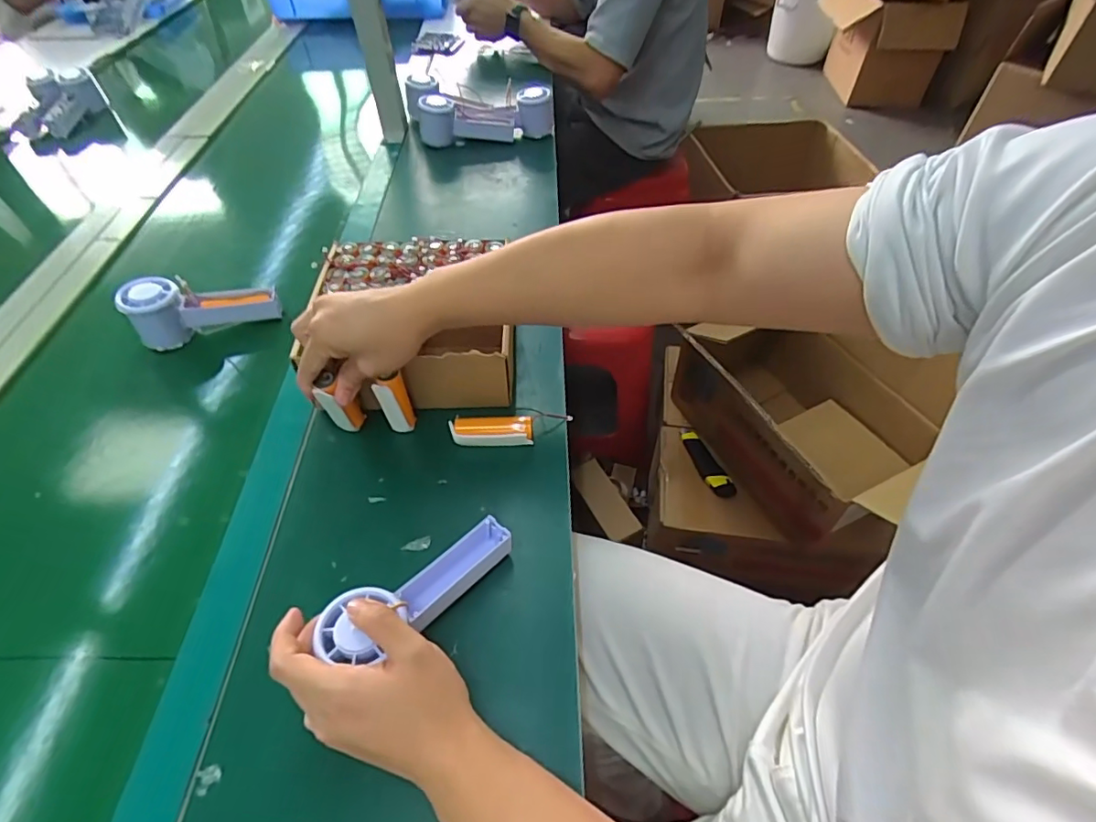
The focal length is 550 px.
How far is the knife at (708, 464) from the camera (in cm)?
94.9
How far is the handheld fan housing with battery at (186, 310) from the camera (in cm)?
61.0
